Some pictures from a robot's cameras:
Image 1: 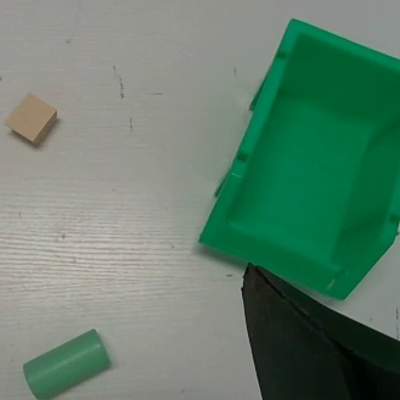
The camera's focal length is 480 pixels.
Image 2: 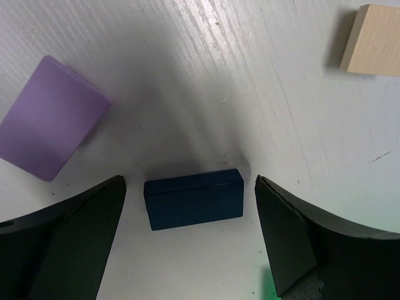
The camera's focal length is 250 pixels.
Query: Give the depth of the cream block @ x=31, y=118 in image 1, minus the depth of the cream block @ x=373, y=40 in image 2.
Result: 11.2 inches
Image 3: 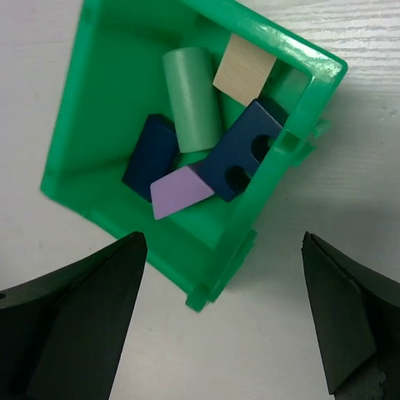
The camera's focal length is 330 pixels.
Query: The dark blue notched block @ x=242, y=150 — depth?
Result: ~7.5 inches
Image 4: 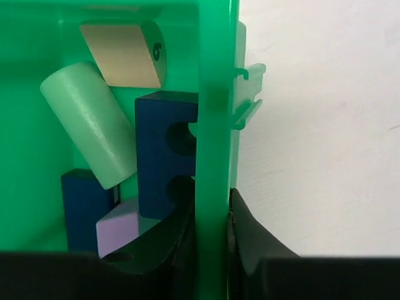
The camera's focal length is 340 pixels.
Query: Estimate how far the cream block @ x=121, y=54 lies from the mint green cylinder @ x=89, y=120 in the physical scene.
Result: ~1.3 inches
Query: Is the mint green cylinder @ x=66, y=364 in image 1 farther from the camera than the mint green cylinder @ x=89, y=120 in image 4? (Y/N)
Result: Y
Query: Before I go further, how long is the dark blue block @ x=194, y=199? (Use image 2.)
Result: ~2.3 inches
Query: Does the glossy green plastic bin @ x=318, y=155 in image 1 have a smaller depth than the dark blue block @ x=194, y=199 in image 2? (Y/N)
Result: N
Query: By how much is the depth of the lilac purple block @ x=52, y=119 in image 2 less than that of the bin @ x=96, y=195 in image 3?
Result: 5.1 inches
